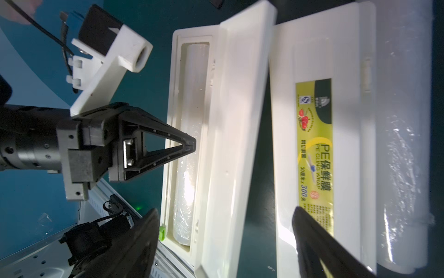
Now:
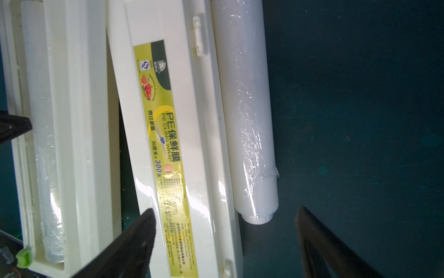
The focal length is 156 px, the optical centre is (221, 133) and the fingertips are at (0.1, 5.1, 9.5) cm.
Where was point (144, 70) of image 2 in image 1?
[303, 104]
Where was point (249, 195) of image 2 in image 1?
[387, 239]
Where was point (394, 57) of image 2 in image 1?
out of view
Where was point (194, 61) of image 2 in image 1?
[362, 98]
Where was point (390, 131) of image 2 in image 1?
out of view
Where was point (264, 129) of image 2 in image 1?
[425, 171]
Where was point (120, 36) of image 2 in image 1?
[283, 73]
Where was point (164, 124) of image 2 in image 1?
[317, 154]
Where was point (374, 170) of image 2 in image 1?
out of view
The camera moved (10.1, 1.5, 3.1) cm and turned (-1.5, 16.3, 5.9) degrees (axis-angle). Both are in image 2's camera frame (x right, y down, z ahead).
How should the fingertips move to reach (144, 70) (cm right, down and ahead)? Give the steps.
In image 1: (303, 104)
Lens distortion: small
Corrected for the turn = (303, 104) rotated by (1.5, -16.3, -5.9) degrees = (250, 97)
Shift in x = 250 - 144 = 106 px
Pixels from centre = 250 - 221 = 29 px
Depth = (focal length · move right - pixels from centre · move ahead) / shift = (156 · 10.1 - 29 · 3.1) / 106 = (1575.6 - 89.9) / 106 = 1485.7 / 106 = 14.0 cm
Right of the camera ≈ -7.0 cm
Down from the camera ≈ -5.3 cm
From the fingertips = (right, down, depth) - fingertips = (-7.0, -5.3, 14.0) - (0.1, 5.1, 9.5) = (-7.1, -10.4, 4.5) cm
Between the fingers? no
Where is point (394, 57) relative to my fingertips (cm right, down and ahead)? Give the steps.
In image 1: out of view, so can't triangulate
Estimated depth ≈ 17.6 cm
Right of the camera ≈ 19.7 cm
Down from the camera ≈ -7.9 cm
From the fingertips = (right, down, depth) - fingertips = (19.7, -7.9, 17.6) - (0.1, 5.1, 9.5) = (19.6, -13.0, 8.1) cm
Between the fingers? no
